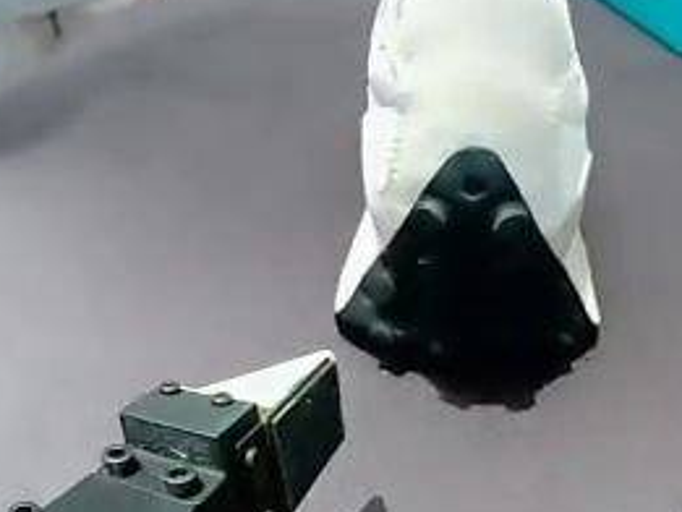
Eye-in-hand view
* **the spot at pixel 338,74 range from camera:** 394 millimeters
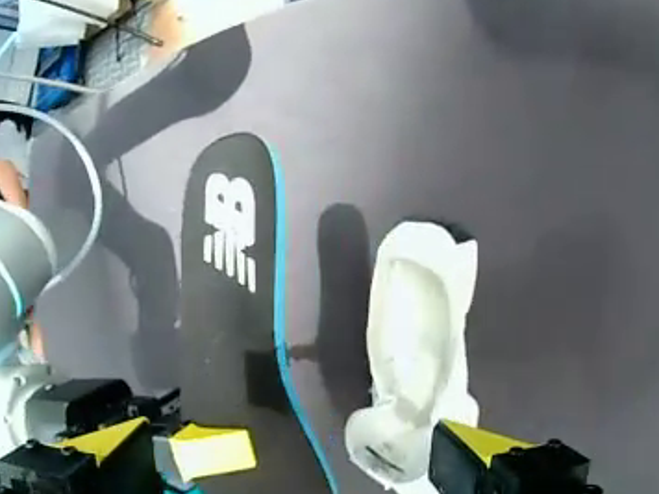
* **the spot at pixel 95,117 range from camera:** 611 millimeters
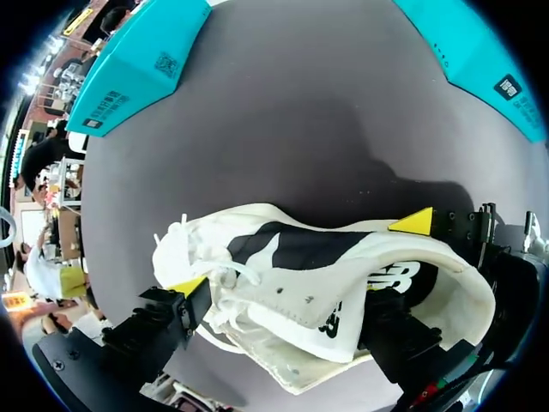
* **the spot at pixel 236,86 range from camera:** 185 millimeters
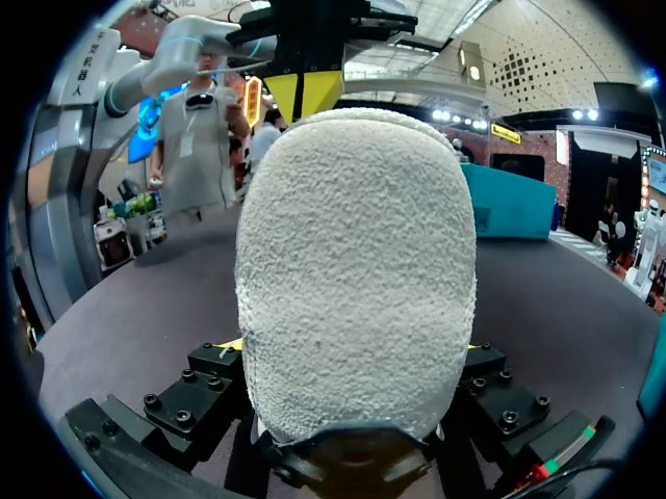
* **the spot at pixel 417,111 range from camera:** 5123 millimeters
